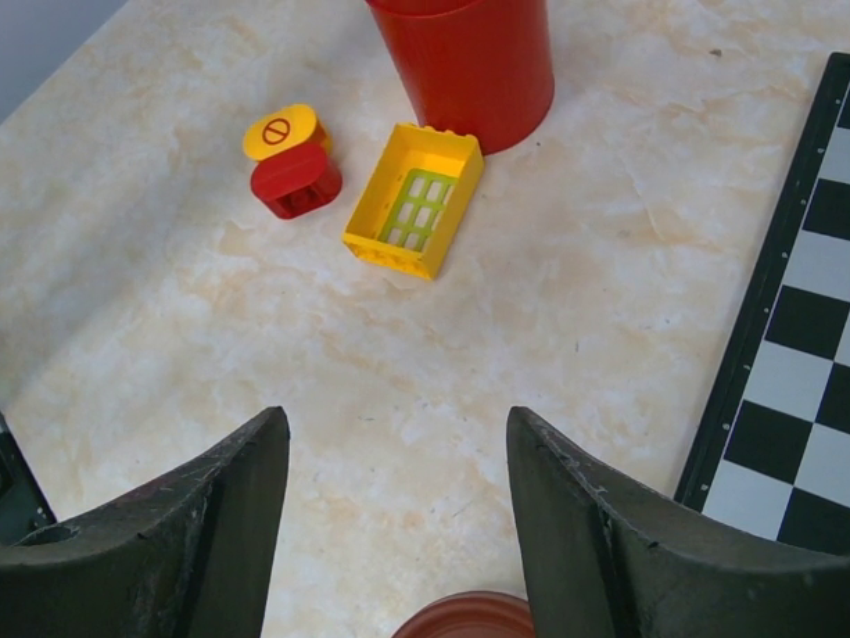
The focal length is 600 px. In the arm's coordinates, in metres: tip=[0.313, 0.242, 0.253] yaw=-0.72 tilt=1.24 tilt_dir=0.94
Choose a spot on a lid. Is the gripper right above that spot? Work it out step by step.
Lid: pixel (472, 630)
Going straight down, the gripper lands at: (504, 503)
Error right in the picture ≈ -0.012 m
Error up in the picture ≈ -0.065 m
Picture right, in the arm's axes = (cos(yaw), sin(yaw)) = (cos(-0.72), sin(-0.72)) = (0.752, -0.659)
Picture up, in the arm's axes = (-sin(yaw), cos(yaw)) = (0.659, 0.752)
Move = error right * picture right + error up * picture up = -0.012 * (0.752, -0.659) + (-0.065) * (0.659, 0.752) = (-0.052, -0.041) m
New position = tip + move = (0.313, 0.242) + (-0.052, -0.041) = (0.261, 0.201) m
Distance to move = sqrt((-0.052)^2 + (-0.041)^2) = 0.066 m
Lined up (within 0.02 m)? 0.066 >= 0.02, so no
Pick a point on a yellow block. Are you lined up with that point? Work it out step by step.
Yellow block: pixel (289, 128)
Going straight down, the gripper lands at: (504, 503)
Error right in the picture ≈ -0.144 m
Error up in the picture ≈ 0.277 m
Picture right, in the arm's axes = (cos(yaw), sin(yaw)) = (cos(-0.72), sin(-0.72)) = (0.752, -0.659)
Picture up, in the arm's axes = (-sin(yaw), cos(yaw)) = (0.659, 0.752)
Move = error right * picture right + error up * picture up = -0.144 * (0.752, -0.659) + 0.277 * (0.659, 0.752) = (0.074, 0.303) m
New position = tip + move = (0.313, 0.242) + (0.074, 0.303) = (0.387, 0.545) m
Distance to move = sqrt(0.074^2 + 0.303^2) = 0.312 m
Lined up (within 0.02 m)? 0.312 >= 0.02, so no
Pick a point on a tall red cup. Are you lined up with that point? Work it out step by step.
Tall red cup: pixel (467, 45)
Going straight down, the gripper lands at: (504, 503)
Error right in the picture ≈ 0.006 m (as if seen from straight overhead; perspective puts the point's pixel left of the landing spot)
Error up in the picture ≈ 0.248 m
Picture right, in the arm's axes = (cos(yaw), sin(yaw)) = (cos(-0.72), sin(-0.72)) = (0.752, -0.659)
Picture up, in the arm's axes = (-sin(yaw), cos(yaw)) = (0.659, 0.752)
Move = error right * picture right + error up * picture up = 0.006 * (0.752, -0.659) + 0.248 * (0.659, 0.752) = (0.168, 0.183) m
New position = tip + move = (0.313, 0.242) + (0.168, 0.183) = (0.481, 0.425) m
Distance to move = sqrt(0.168^2 + 0.183^2) = 0.248 m
Lined up (within 0.02 m)? 0.248 >= 0.02, so no
